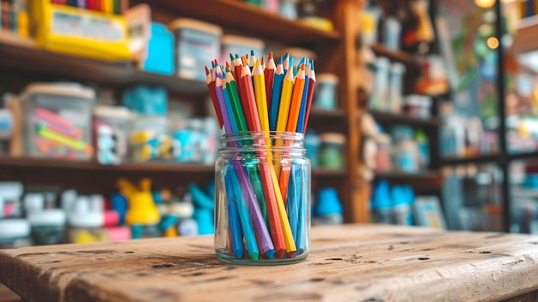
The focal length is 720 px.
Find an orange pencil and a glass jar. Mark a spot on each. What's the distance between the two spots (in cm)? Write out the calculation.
Orange pencil: at (292, 129), depth ≈ 67.0 cm
Glass jar: at (263, 199), depth ≈ 63.6 cm
Offset in the image plane ≈ 6.8 cm
Depth offset = 67.0 − 63.6 = 3.4 cm
Total distance = √(offset in the image plane² + depth offset²) = √(6.8² + 3.4²) = 7.6 cm
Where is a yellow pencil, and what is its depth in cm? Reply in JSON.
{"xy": [283, 214], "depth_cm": 63.8}
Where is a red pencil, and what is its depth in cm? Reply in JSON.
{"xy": [309, 93], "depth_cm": 67.7}
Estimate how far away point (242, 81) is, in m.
0.65
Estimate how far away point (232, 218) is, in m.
0.64
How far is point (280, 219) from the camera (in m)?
0.63
